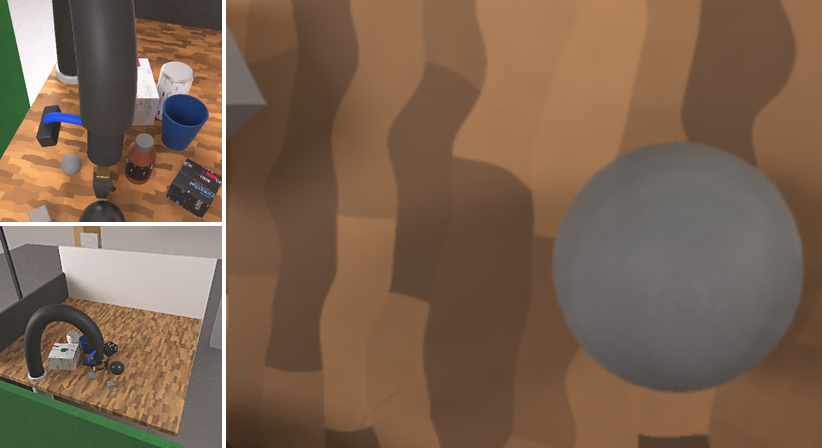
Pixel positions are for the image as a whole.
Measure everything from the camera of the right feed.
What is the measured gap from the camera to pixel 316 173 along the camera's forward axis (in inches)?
5.06

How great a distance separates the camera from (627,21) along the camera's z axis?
0.372 ft

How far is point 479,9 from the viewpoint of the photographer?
0.387ft

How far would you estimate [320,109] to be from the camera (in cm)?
12.6

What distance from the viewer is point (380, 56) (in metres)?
0.123

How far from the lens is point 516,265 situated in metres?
0.124

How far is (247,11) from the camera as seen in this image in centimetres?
12.6

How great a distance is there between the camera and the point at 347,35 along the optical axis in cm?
12.3

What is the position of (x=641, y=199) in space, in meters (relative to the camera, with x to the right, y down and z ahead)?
(0.016, -0.003, 0.084)
